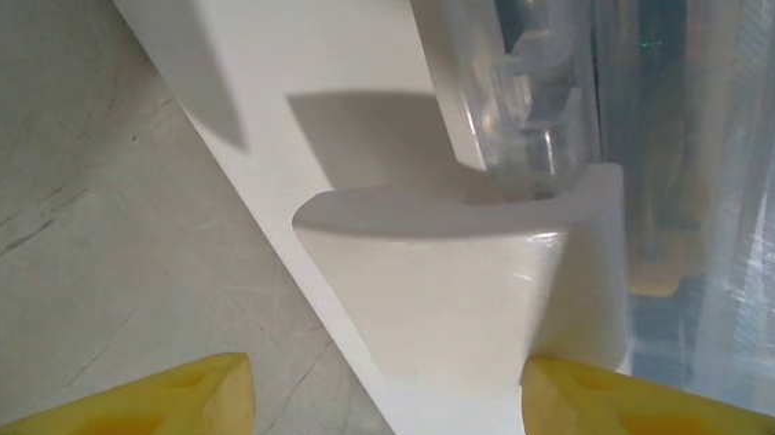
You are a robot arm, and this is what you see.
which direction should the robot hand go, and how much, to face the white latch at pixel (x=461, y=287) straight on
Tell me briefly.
Approximately 11 mm right and 23 mm up.

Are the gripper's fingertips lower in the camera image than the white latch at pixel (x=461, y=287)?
Yes.

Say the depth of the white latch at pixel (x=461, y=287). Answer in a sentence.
It's roughly 80 mm from the lens.

